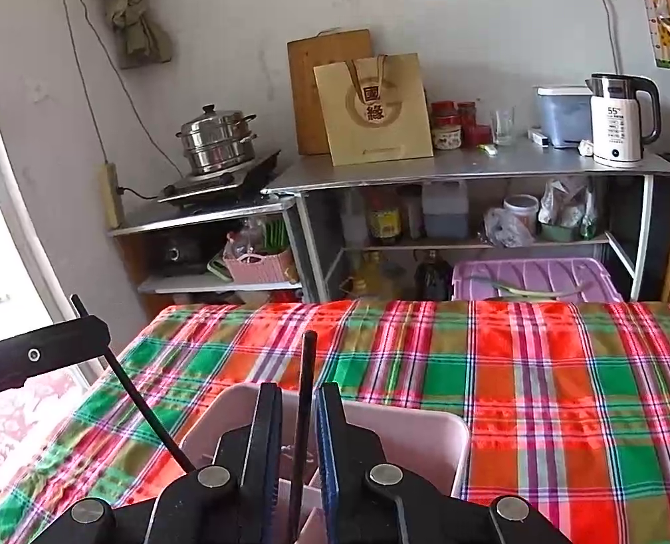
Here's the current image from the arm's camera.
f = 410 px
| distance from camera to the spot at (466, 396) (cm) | 37 |
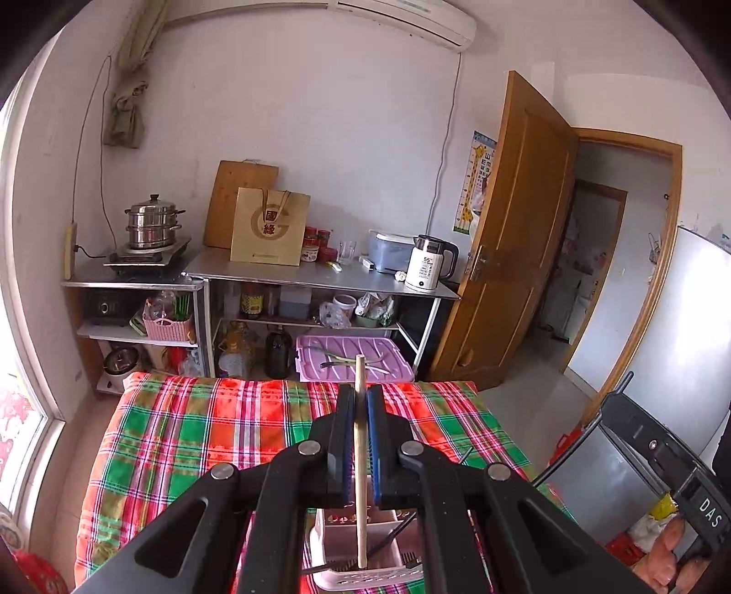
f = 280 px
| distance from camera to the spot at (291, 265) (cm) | 120 |
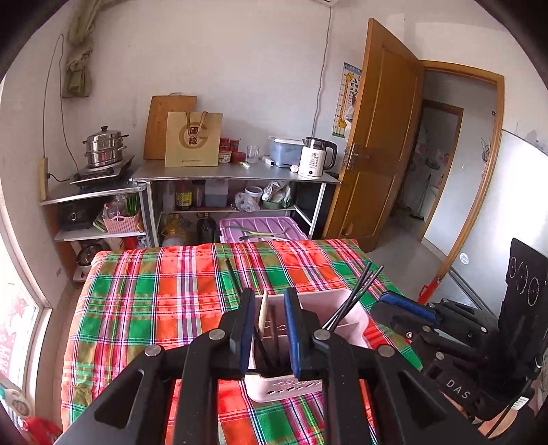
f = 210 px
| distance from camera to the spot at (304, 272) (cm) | 51 |
